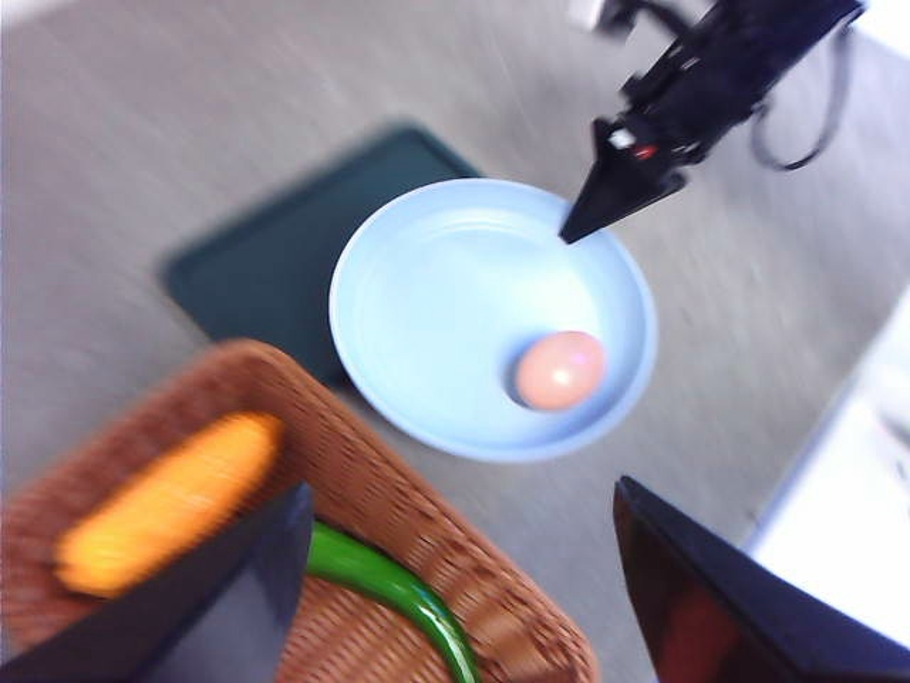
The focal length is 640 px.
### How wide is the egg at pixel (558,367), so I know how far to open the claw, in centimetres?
~6.3 centimetres

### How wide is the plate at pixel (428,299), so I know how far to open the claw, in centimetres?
~21.9 centimetres

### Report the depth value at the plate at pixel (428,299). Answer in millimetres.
~463 millimetres

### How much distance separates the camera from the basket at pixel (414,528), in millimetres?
~380 millimetres

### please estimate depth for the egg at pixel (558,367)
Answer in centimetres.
~43.2 centimetres

